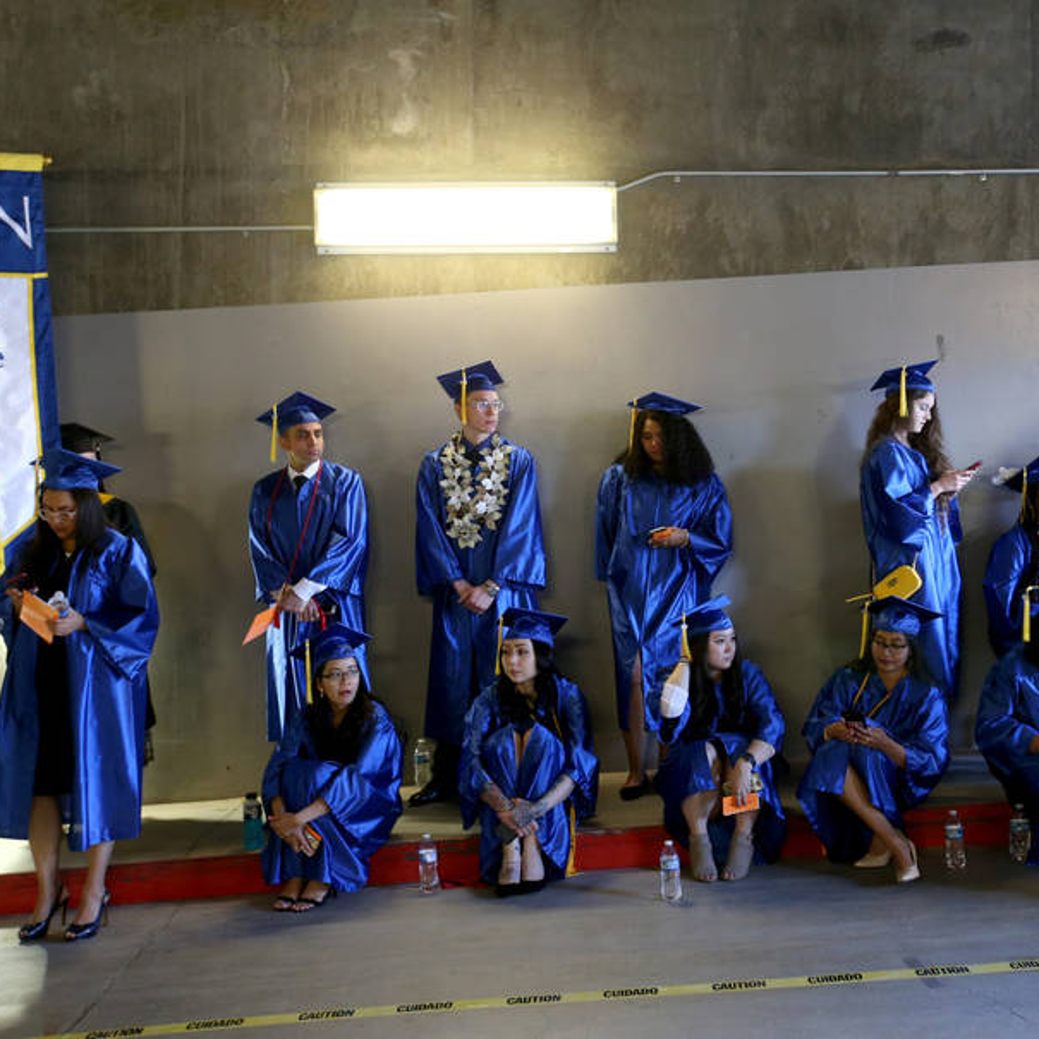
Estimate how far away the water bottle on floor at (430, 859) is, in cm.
522.7
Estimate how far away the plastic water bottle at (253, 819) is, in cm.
540.2
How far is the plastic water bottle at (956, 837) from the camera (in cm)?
521.5
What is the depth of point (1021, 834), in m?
5.25
